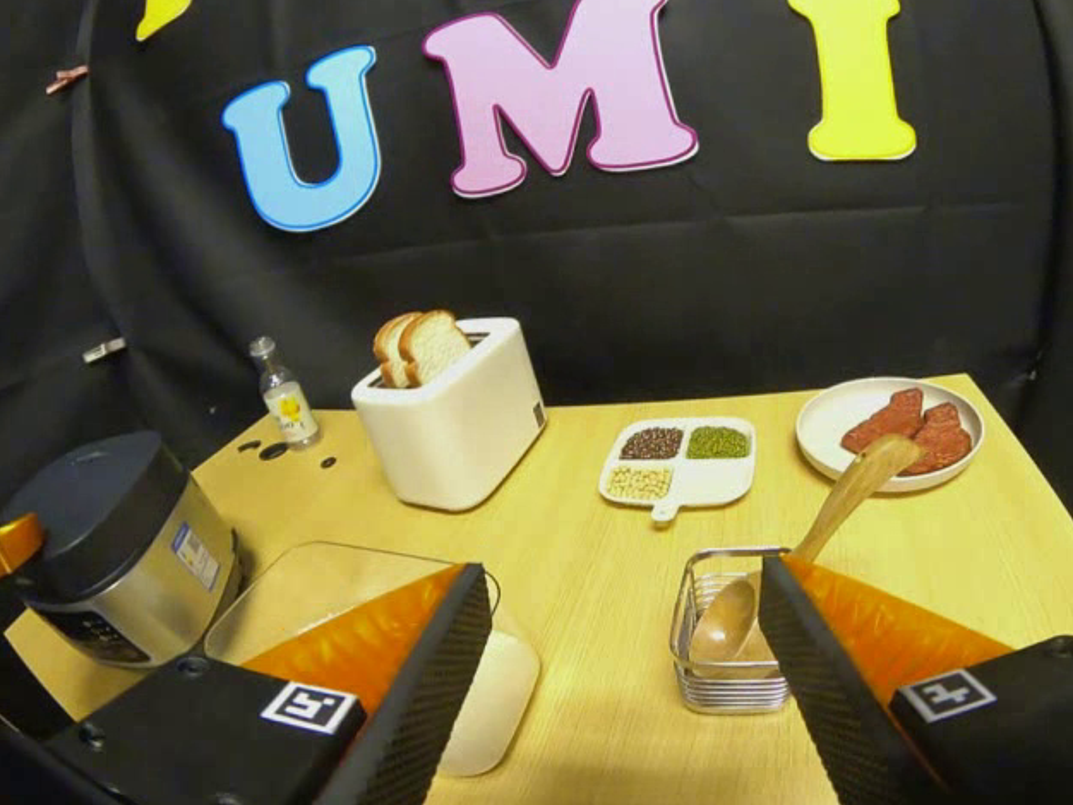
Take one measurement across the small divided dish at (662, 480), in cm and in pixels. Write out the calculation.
Physical size ≈ 15.8 cm
Edge pixels: (600, 475), (754, 468)
Size in the image = √((754 − 600)² + (475 − 468)²) = 154 px
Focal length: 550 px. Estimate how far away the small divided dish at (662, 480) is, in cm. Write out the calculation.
Distance = focal length × physical size / size in the image = 550 × 15.8 / 154 = 56.4 cm
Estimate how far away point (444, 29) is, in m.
0.639
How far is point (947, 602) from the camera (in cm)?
29.9
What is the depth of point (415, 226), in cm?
76.7
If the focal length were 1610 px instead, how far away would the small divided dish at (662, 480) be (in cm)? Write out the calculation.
Distance = focal length × physical size / size in the image = 1610 × 15.8 / 154 = 165.2 cm
